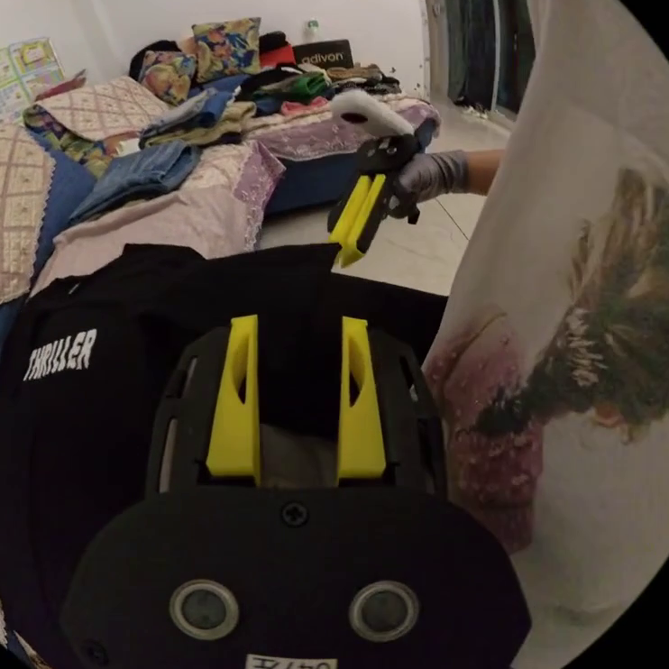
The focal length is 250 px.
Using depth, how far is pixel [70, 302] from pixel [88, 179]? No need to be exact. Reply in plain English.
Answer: Pixel [70, 302] and pixel [88, 179] sit about 1040 millimetres from each other.
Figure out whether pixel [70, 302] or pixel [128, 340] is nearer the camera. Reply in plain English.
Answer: Out of pixel [128, 340] and pixel [70, 302], closest to the camera is pixel [128, 340].
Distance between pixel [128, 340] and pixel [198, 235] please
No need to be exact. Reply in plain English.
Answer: A string stretched from pixel [128, 340] to pixel [198, 235] would measure 339 millimetres.
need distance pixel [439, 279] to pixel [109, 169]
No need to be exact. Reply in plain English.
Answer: Between pixel [439, 279] and pixel [109, 169], the distance is 1768 millimetres.
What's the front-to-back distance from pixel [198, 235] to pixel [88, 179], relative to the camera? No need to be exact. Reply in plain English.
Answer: The depth of pixel [88, 179] exceeds that of pixel [198, 235] by 210 millimetres.
